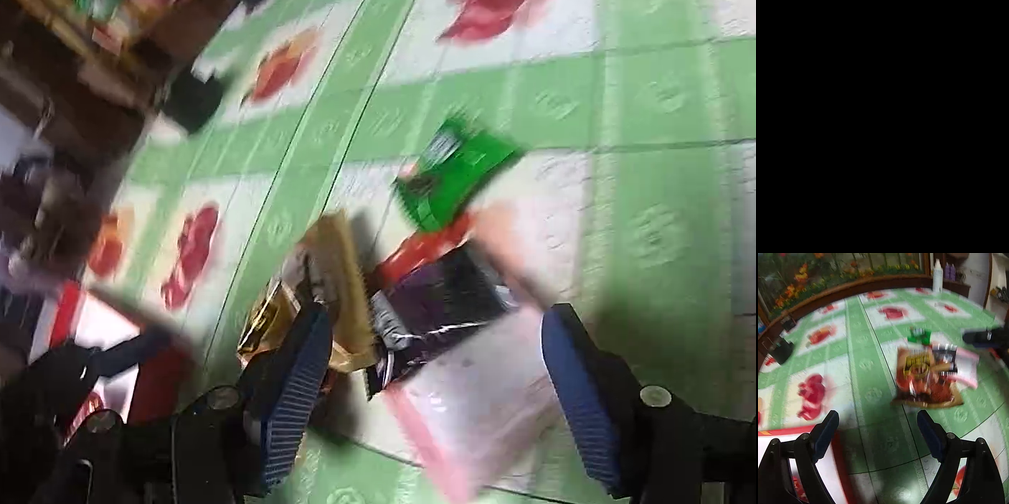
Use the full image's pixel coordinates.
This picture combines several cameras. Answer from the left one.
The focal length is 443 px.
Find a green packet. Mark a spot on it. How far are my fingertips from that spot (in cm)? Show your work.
Where the fingertips would meet: pixel (436, 319), depth: about 12.9 cm
Green packet: pixel (458, 170), depth: about 18.1 cm
Ahead = object depth - fingertip depth = 18.1 - 12.9 = 5.2 cm
Right of the fingertips: about 0.9 cm
Down from the fingertips: about -4.7 cm
Distance = sqrt(ahead^2 + right^2 + down^2) = sqrt(5.2^2 + 0.9^2 + (-4.7)^2) = 7.1 cm
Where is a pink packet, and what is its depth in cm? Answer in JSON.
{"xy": [479, 428], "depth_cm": 13.1}
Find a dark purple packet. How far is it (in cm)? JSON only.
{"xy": [443, 314], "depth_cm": 15.4}
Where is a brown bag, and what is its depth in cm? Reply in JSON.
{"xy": [335, 293], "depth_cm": 17.3}
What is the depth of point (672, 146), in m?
0.154
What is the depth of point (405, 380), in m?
0.147
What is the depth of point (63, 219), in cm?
237.7
